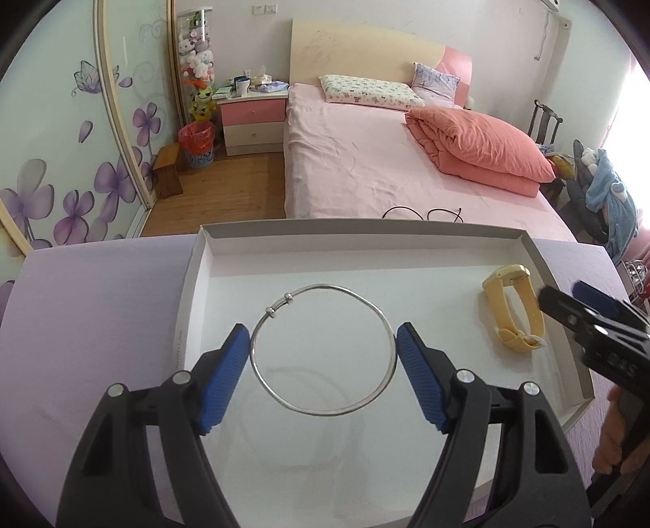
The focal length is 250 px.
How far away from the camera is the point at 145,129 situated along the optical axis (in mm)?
1048

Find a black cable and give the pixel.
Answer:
[406,207]

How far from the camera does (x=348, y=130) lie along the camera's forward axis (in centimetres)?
104.3

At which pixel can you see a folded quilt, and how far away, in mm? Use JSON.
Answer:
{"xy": [475, 150], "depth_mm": 778}

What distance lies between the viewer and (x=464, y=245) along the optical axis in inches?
8.53

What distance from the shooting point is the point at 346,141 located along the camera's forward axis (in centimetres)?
97.1

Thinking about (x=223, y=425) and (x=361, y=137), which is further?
(x=361, y=137)

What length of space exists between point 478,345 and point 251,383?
0.173 metres

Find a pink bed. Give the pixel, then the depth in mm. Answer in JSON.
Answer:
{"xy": [386, 163], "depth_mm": 897}

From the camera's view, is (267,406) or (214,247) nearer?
(267,406)

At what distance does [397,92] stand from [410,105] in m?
0.140

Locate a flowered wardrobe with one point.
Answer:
(61, 142)

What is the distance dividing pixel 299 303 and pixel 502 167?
110.4 cm

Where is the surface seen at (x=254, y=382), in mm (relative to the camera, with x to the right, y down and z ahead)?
(-44, 74, 141)

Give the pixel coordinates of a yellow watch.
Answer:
(514, 311)

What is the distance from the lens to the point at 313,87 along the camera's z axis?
1.410m

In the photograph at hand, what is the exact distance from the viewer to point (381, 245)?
20.5cm

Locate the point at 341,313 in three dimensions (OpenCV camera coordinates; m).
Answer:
(0.012, 0.035, 0.175)

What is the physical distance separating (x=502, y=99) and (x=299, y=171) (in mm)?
2418

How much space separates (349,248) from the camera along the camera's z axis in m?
0.202

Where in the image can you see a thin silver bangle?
(325,349)

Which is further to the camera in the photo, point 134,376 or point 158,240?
point 158,240

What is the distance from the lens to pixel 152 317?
0.515 ft
